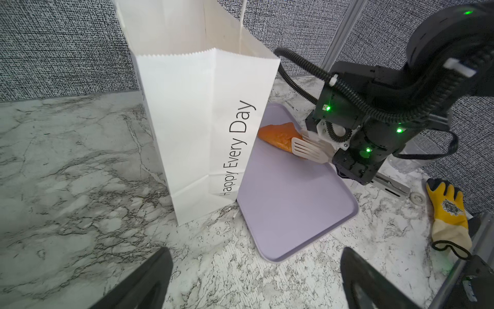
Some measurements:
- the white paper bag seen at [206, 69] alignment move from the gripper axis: 34 millimetres left and 86 millimetres up
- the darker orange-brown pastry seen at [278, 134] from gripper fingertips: 368 millimetres
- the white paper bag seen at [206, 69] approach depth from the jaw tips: 83 millimetres
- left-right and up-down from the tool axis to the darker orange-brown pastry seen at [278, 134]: 67 millimetres right and 59 millimetres down
